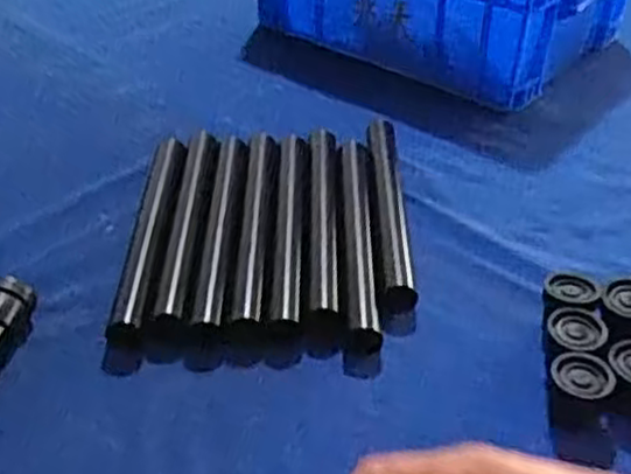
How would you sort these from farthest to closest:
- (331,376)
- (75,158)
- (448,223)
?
(75,158)
(448,223)
(331,376)

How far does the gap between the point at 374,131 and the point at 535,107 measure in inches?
6.80

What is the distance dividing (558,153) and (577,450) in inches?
12.43

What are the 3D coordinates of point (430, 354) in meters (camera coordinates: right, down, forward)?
(0.074, 0.075, 0.534)

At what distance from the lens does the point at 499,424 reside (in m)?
0.495

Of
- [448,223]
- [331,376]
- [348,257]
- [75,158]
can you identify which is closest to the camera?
[331,376]

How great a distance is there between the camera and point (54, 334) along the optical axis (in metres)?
0.540

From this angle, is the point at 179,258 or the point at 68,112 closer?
the point at 179,258

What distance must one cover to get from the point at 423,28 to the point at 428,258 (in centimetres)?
26.5

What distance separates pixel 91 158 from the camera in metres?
0.700

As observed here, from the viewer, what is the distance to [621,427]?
0.488 meters

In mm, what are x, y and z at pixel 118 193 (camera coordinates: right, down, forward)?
(-152, -34, 646)

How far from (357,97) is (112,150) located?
26.3 centimetres

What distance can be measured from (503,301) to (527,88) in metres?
0.277

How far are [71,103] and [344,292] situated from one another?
0.366m

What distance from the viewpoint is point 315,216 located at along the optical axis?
600mm

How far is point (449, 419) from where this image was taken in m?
0.494

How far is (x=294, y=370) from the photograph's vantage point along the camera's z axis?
0.517 metres

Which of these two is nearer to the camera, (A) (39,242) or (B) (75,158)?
(A) (39,242)

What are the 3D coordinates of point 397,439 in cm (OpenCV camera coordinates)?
(4.7, 11.7, 48.3)

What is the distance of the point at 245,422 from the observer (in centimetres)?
48.3

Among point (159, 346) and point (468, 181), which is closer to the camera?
point (159, 346)

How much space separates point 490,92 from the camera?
77.6 centimetres
